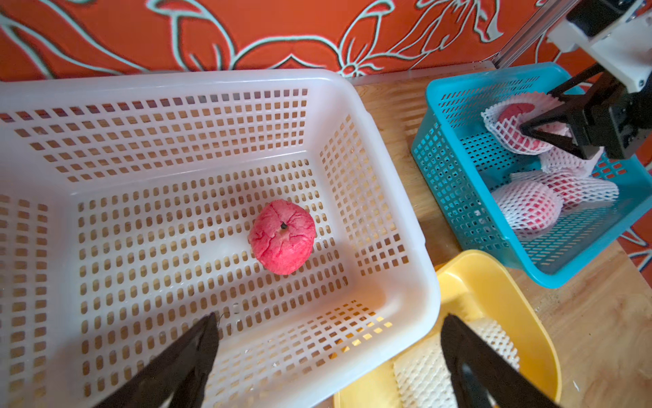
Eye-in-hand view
**How far away from the fingertips is the yellow tray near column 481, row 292? Report lengths in metres. Just the number.**
0.303

